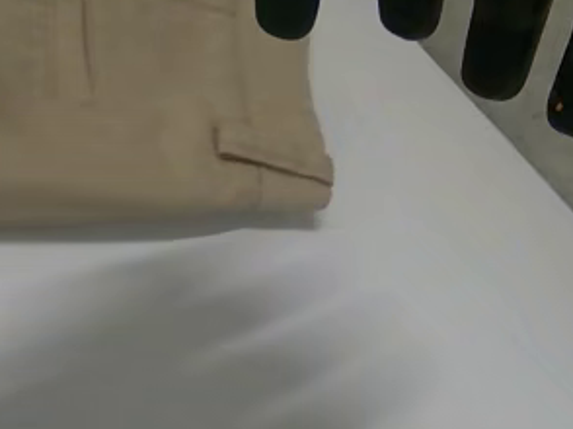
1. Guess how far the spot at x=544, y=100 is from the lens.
0.587 m.
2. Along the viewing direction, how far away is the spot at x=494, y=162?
0.543 m.
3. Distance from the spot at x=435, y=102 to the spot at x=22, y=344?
0.421 m.
